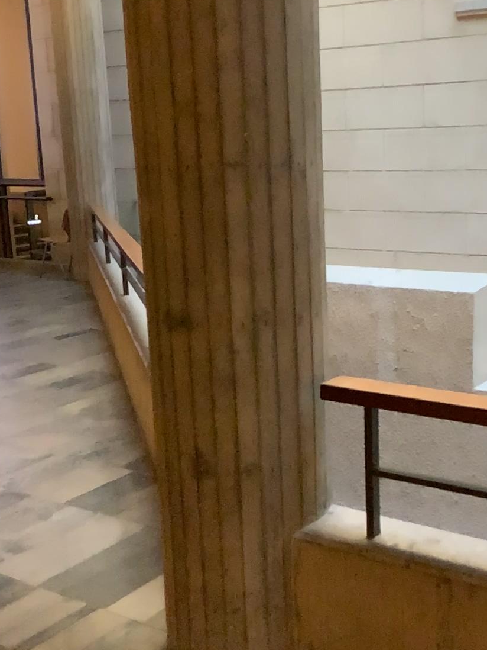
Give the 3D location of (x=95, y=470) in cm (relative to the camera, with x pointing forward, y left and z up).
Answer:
(464, 71, -71)

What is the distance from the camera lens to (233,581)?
9.04ft

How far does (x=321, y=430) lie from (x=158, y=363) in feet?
1.80

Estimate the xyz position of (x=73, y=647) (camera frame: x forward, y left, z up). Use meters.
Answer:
(3.07, 0.54, -1.04)

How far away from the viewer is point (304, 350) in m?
2.69

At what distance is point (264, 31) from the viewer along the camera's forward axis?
7.98ft

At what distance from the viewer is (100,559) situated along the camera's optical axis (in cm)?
369

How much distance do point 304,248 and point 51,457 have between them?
2642 millimetres

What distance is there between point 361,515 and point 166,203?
1.06m

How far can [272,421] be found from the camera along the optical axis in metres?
2.65

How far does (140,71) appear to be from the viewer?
2.53m

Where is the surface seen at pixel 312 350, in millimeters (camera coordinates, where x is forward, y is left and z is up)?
(2729, -202, -75)

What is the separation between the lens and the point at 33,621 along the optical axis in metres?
3.26

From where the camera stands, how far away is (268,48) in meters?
2.44

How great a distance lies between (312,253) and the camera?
8.79 ft
